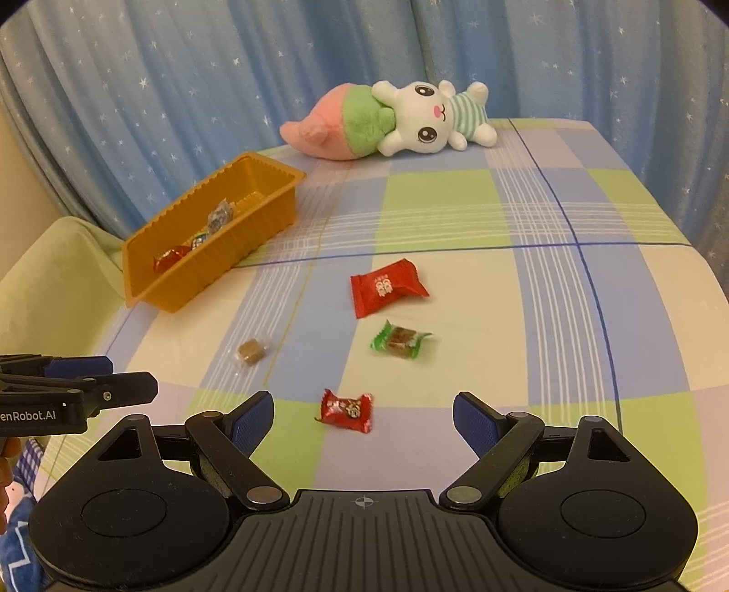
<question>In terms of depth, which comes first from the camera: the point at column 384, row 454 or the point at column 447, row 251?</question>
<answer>point at column 384, row 454</answer>
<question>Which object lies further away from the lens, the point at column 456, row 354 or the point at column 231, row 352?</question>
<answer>point at column 231, row 352</answer>
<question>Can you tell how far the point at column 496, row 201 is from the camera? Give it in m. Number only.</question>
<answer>0.372</answer>
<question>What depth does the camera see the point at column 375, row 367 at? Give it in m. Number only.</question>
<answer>0.272</answer>
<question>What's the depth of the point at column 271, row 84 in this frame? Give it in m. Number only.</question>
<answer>0.646</answer>
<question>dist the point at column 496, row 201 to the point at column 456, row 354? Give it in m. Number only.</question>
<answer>0.220</answer>
